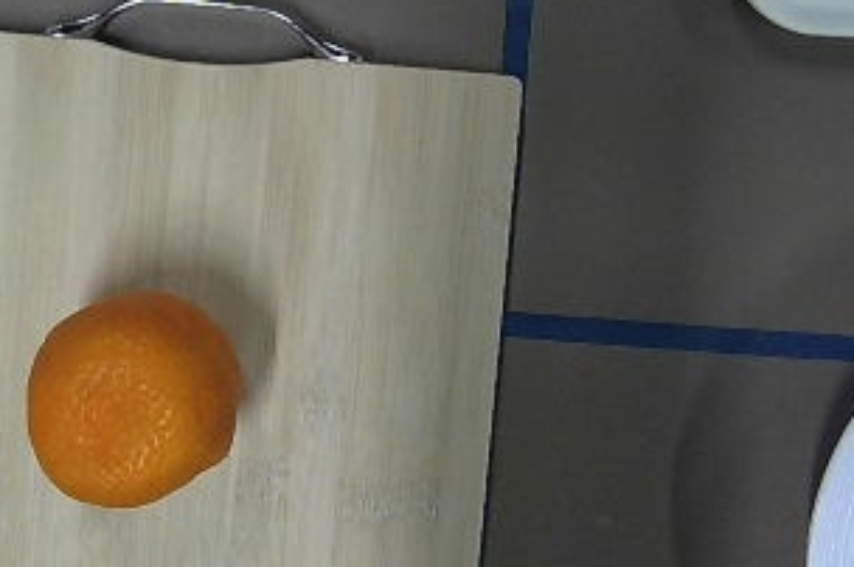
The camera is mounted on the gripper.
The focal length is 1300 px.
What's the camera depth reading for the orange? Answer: about 42.1 cm
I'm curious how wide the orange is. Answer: about 7.4 cm
